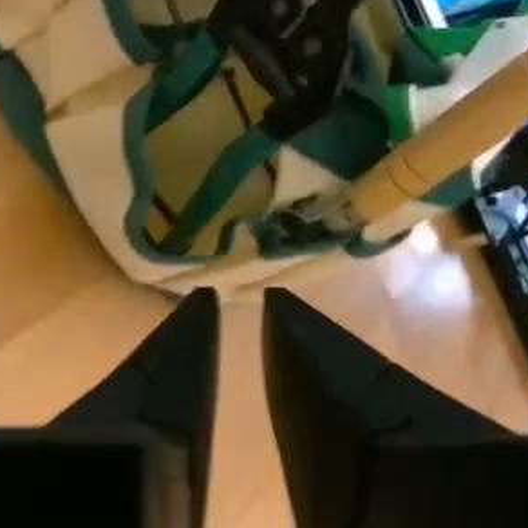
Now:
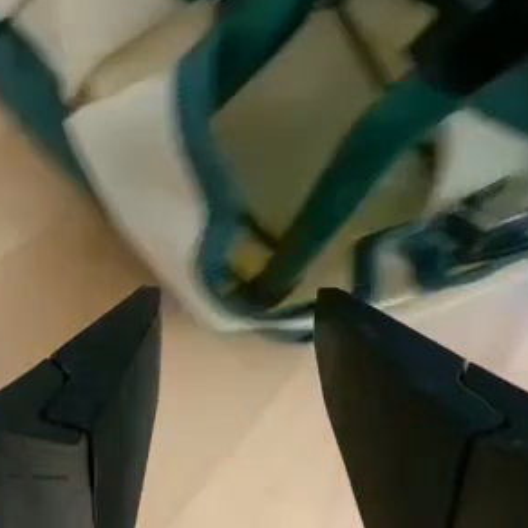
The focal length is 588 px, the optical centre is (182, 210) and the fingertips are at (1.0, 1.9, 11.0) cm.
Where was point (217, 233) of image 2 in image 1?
[140, 210]
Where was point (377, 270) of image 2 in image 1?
[235, 242]
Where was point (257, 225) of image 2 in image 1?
[164, 206]
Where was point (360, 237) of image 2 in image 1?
[227, 221]
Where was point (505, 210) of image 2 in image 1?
[315, 213]
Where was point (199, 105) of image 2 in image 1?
[138, 128]
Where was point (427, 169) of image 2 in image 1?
[271, 182]
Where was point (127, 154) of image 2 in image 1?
[87, 152]
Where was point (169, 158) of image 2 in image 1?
[117, 158]
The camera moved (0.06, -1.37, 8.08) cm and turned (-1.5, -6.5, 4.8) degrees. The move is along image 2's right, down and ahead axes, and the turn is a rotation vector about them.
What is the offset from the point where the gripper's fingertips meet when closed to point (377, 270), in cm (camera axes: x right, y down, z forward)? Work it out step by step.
In image 1: (235, 242)
Lens distortion: small
With the camera's turn undone = (235, 242) rotated by (1.5, 6.5, -4.8) degrees = (305, 220)
Parallax in x = 305 - 377 = -72 px
Pixels from centre = 305 - 182 = 123 px
Depth = (focal length · move right - pixels from centre · move ahead) / parallax = (588 · 0.06 - 123 · 8.08) / (-72) = (35.28 - 993.84) / (-72) = -958.56 / (-72) = 13.3 cm
Right of the camera = (x - centre x) · depth / focal length = (377 - 182) · 13.3 / 588 = 4.4 cm
Down from the camera = (y - centre y) · depth / focal length = (270 - 210) · 13.3 / 588 = 1.4 cm
From the fingertips = (right, down, depth) - fingertips = (4.4, 1.4, 13.3) - (1.0, 1.9, 11.0) = (3.4, -0.5, 2.3) cm
Between the fingers? no
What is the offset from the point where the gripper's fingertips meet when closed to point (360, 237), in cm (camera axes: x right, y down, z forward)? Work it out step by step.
In image 1: (227, 221)
Lens distortion: small
With the camera's turn undone = (227, 221) rotated by (1.5, 6.5, -4.8) degrees = (295, 199)
Parallax in x = 295 - 360 = -65 px
Pixels from centre = 295 - 182 = 113 px
Depth = (focal length · move right - pixels from centre · move ahead) / parallax = (588 · 0.06 - 113 · 8.08) / (-65) = (35.28 - 913.04) / (-65) = -877.76 / (-65) = 13.5 cm
Right of the camera = (x - centre x) · depth / focal length = (360 - 182) · 13.5 / 588 = 4.1 cm
Down from the camera = (y - centre y) · depth / focal length = (237 - 210) · 13.5 / 588 = 0.6 cm
From the fingertips = (right, down, depth) - fingertips = (4.1, 0.6, 13.5) - (1.0, 1.9, 11.0) = (3.1, -1.3, 2.5) cm
Between the fingers? no
